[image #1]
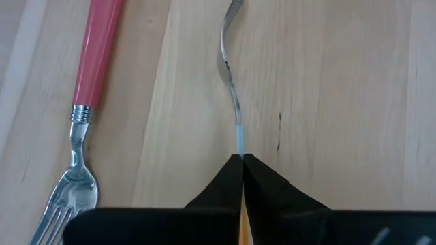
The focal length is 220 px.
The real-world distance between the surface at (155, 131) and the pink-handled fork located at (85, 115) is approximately 0.040 m.
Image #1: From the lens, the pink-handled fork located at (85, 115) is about 0.123 m away.
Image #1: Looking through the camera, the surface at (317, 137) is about 0.119 m away.
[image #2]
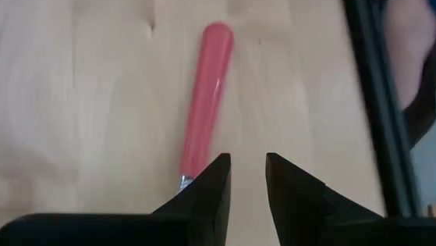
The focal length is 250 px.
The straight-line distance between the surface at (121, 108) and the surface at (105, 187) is 0.046 m.
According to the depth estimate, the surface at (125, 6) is 0.158 m from the camera.
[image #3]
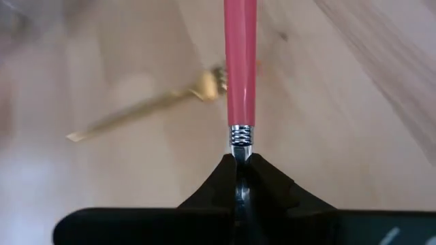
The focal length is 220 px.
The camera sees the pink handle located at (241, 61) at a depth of 0.106 m.
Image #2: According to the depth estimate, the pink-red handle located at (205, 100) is 0.154 m from the camera.
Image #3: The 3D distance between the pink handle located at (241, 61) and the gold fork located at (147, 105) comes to 0.108 m.
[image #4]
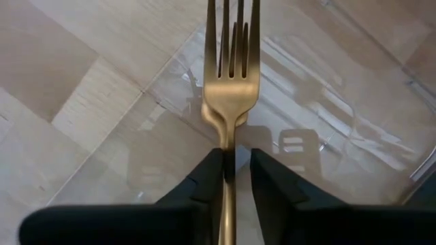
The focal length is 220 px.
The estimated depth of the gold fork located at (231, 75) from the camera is 0.108 m.
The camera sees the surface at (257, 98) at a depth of 0.106 m.
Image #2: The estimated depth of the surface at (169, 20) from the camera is 0.163 m.
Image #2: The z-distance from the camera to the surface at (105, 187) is 0.142 m.
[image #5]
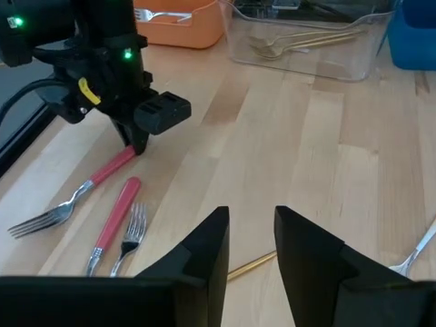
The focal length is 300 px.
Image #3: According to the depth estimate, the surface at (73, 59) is 0.240 m from the camera.
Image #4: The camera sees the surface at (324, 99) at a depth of 0.119 m.
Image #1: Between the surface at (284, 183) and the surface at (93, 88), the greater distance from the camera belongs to the surface at (93, 88).
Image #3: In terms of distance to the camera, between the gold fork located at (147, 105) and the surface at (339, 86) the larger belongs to the gold fork located at (147, 105).
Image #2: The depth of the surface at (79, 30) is 0.150 m.
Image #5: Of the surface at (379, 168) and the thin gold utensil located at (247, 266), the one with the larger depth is the surface at (379, 168).
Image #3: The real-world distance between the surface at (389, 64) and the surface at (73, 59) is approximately 0.286 m.
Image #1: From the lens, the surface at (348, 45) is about 0.124 m away.
